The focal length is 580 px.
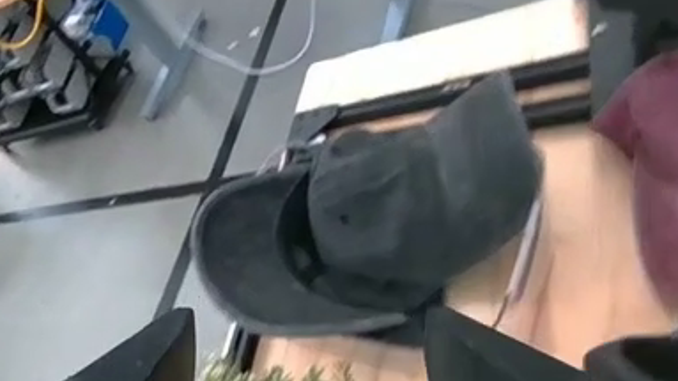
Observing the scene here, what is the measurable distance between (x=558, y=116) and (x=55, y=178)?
2874 mm

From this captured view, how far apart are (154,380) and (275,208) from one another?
0.434m

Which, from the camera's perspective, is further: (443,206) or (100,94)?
(100,94)

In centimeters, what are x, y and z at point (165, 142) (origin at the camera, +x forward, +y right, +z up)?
(262.6, -81.6, 22.5)

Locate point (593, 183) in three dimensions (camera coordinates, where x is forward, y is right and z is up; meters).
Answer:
(0.519, 0.213, 0.005)

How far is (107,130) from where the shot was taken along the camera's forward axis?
2959 mm

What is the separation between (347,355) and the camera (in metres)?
0.509

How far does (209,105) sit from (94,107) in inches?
30.78

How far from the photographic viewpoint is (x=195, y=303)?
1883mm

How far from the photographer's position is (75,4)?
10.179 feet

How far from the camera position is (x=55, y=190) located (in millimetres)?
2800

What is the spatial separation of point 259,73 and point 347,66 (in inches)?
75.50

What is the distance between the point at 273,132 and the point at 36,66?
1.393m

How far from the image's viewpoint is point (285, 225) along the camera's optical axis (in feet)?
1.669

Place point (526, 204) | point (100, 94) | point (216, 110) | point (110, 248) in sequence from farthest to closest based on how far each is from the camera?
point (100, 94) > point (216, 110) > point (110, 248) > point (526, 204)

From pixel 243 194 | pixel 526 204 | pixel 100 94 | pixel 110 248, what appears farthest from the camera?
pixel 100 94

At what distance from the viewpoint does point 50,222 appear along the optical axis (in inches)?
103.63

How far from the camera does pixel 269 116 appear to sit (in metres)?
2.377

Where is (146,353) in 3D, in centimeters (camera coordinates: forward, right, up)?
(7.9, -2.8, -2.4)

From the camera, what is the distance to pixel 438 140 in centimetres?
49.4

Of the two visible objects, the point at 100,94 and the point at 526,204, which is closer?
the point at 526,204

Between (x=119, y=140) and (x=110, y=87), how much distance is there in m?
0.451

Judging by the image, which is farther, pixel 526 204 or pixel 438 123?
pixel 438 123
